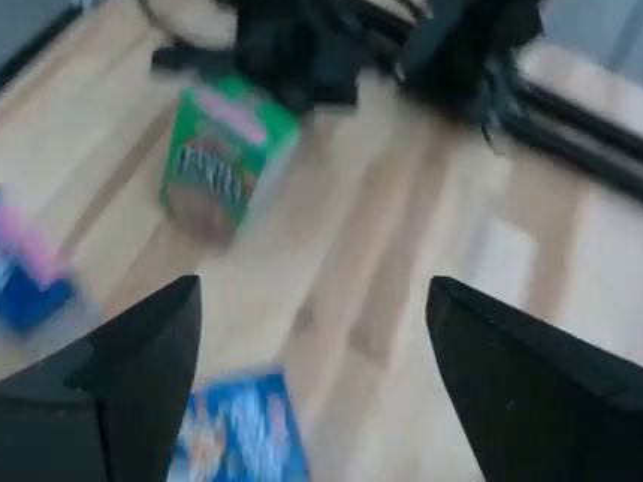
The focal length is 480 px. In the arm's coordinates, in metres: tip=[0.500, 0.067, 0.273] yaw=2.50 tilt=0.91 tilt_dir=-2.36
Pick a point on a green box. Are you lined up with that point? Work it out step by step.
Green box: pixel (223, 154)
Spot straight below the gripper: (216, 428)
Error right in the image: about -0.012 m
Error up in the image: about 0.158 m
Image right, in the arm's axes = (cos(yaw), sin(yaw)) = (cos(2.50), sin(2.50)) = (-0.801, 0.598)
Image up, in the arm's axes = (-sin(yaw), cos(yaw)) = (-0.598, -0.801)
Move = error right * image right + error up * image up = -0.012 * (-0.801, 0.598) + 0.158 * (-0.598, -0.801) = (-0.085, -0.134) m
Target = tip + move = (0.500, 0.067) + (-0.085, -0.134) = (0.415, -0.067) m
Length of the move = sqrt((-0.085)^2 + (-0.134)^2) = 0.159 m
Lined up (within 0.02 m)? 0.159 >= 0.02, so no
